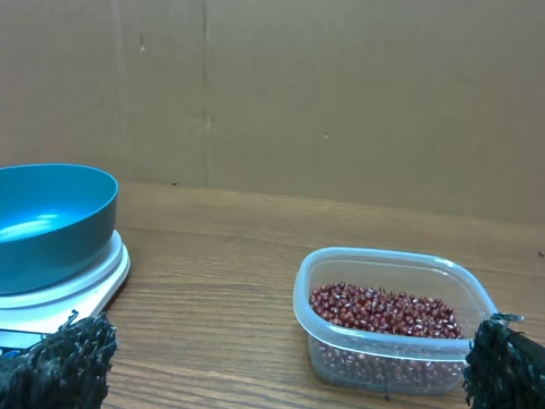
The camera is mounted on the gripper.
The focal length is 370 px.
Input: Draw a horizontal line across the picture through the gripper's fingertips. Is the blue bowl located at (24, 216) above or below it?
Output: above
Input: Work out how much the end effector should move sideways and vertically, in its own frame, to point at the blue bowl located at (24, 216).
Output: 296 mm left, 107 mm down
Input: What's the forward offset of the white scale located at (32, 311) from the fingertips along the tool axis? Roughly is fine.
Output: 172 mm
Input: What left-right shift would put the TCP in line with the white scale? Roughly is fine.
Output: 227 mm left
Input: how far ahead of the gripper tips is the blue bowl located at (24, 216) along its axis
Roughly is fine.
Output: 281 mm
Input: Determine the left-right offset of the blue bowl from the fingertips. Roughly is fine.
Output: 296 mm left
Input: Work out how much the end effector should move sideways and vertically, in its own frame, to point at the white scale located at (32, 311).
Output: 227 mm left, 144 mm down
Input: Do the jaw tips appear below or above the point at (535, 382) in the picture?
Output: above
